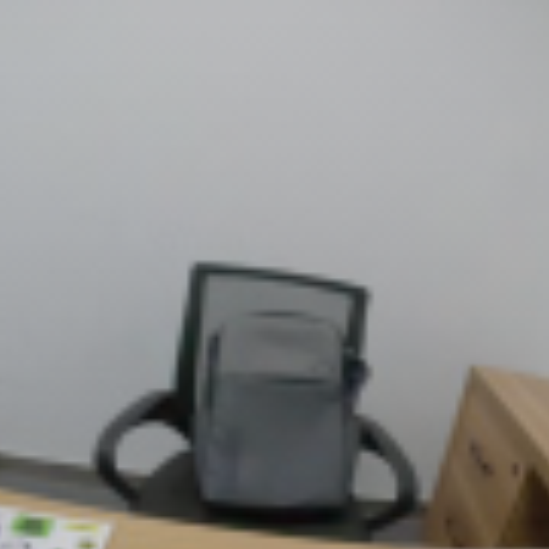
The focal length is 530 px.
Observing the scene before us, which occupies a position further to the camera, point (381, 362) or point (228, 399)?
point (381, 362)

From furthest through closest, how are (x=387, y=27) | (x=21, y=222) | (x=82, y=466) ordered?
(x=82, y=466) → (x=21, y=222) → (x=387, y=27)

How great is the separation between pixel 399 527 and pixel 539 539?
2.965ft

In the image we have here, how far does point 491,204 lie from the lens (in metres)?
1.58

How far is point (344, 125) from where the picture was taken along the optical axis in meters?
1.55

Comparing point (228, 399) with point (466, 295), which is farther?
point (466, 295)

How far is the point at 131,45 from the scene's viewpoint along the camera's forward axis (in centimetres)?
151.3

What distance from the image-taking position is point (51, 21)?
1.49 m

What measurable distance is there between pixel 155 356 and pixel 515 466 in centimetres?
113.5

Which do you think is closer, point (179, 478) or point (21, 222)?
point (179, 478)

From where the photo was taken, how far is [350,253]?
160.7 cm

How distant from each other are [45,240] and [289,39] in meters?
0.96

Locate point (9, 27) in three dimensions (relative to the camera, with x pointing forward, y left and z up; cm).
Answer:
(149.3, 91.2, 91.1)

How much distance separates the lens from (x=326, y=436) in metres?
1.04

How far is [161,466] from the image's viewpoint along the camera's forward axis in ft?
3.72

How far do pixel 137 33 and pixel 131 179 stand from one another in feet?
1.57

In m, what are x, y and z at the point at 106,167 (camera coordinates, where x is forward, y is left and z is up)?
(1.572, 0.514, 0.349)

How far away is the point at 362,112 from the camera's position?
1.54m

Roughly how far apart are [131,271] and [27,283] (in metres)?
0.37

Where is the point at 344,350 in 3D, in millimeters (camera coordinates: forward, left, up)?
(1143, -151, -163)

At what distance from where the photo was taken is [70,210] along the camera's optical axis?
1592mm

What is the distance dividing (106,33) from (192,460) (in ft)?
4.28

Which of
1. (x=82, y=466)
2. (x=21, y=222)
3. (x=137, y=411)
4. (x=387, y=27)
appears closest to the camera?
(x=137, y=411)
